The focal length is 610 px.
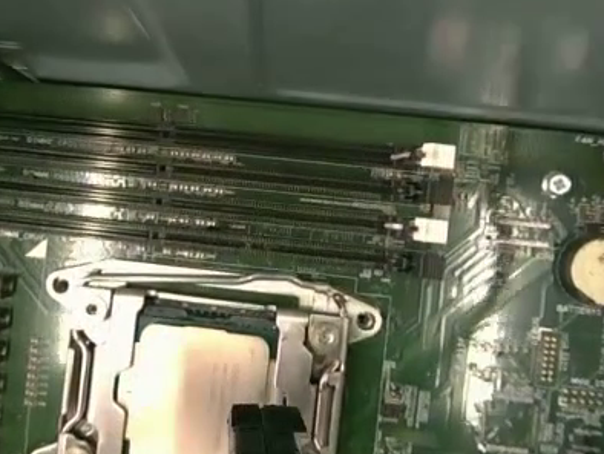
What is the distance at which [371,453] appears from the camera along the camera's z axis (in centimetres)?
19.2

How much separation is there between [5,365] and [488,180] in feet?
0.530

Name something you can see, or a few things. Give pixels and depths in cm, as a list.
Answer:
- cpu (198,384): 18.0 cm

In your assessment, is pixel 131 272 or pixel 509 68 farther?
pixel 131 272

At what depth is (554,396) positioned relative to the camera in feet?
0.641

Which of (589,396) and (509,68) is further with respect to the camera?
(589,396)

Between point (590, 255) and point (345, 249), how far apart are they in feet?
0.233

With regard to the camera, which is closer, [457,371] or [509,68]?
[509,68]

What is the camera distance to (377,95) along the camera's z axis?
0.587 ft

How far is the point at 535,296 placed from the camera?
19.4 centimetres

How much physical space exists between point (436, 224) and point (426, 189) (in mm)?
10

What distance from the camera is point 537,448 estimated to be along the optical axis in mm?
195

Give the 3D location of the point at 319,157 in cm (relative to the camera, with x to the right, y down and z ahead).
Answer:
(0.5, -2.1, 18.7)

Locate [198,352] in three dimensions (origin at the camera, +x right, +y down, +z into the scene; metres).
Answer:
(-0.031, 0.037, 0.180)

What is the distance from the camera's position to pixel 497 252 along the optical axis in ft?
0.634

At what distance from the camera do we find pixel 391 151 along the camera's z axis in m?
0.187

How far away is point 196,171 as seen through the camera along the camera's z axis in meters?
0.185
